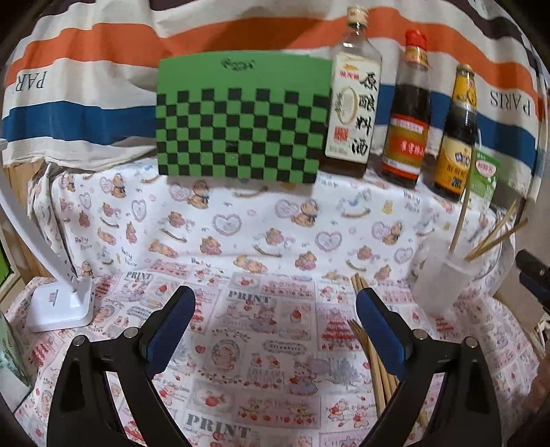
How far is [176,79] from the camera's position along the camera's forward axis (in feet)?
0.503

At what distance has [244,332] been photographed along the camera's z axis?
0.688ft

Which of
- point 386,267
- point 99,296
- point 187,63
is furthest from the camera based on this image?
point 386,267

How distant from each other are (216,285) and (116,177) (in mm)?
209

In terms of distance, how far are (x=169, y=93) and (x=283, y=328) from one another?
0.917 feet

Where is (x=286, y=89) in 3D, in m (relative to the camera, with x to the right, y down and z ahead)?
(0.012, -0.129, 0.163)

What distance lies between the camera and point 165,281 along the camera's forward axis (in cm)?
26.0

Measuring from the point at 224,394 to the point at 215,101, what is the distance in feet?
0.885

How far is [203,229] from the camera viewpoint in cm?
26.5

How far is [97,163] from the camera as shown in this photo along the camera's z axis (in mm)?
222

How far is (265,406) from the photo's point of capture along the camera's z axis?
0.447 feet

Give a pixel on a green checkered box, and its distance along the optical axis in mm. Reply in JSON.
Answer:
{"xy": [241, 120], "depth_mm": 180}

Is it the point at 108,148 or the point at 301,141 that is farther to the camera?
the point at 108,148

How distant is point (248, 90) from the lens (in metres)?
0.164

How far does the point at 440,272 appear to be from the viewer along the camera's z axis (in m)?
0.216

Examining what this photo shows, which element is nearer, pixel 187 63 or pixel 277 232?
pixel 187 63

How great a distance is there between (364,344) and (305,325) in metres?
0.076

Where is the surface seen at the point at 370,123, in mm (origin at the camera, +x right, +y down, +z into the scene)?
(121, -133, 221)
